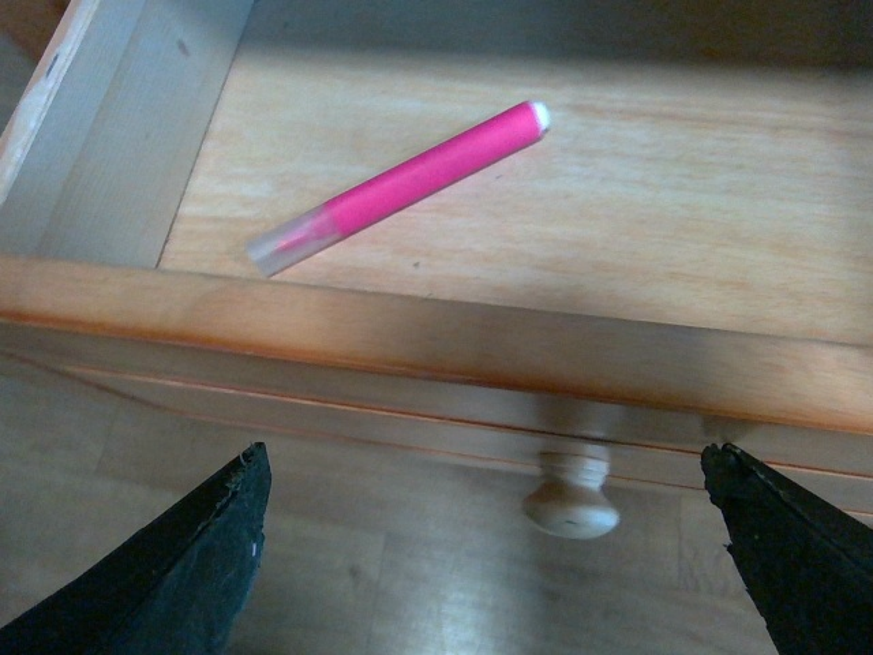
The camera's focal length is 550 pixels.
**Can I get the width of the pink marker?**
1.6 centimeters

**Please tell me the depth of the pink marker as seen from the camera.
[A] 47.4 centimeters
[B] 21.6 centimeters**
B

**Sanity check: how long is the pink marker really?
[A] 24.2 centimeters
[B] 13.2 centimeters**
B

